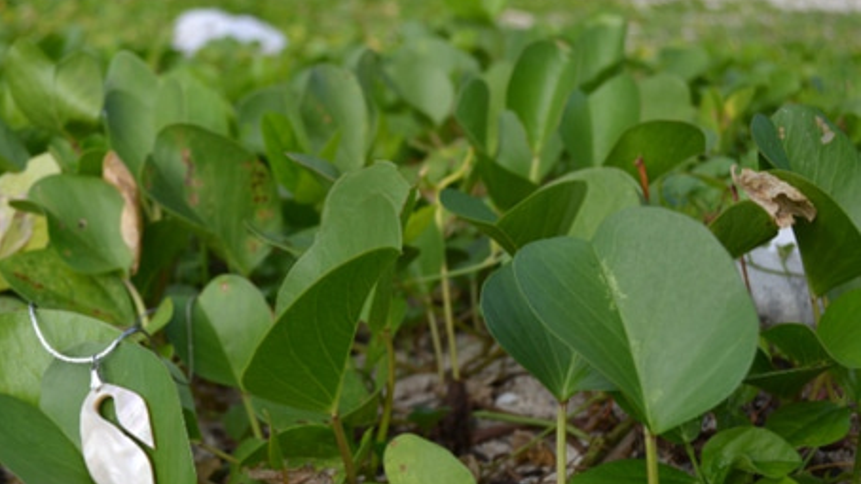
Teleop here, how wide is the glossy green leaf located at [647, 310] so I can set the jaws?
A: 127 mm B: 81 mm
B
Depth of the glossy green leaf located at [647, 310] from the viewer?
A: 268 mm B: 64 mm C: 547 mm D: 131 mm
C
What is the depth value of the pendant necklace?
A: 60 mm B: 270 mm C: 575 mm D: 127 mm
C
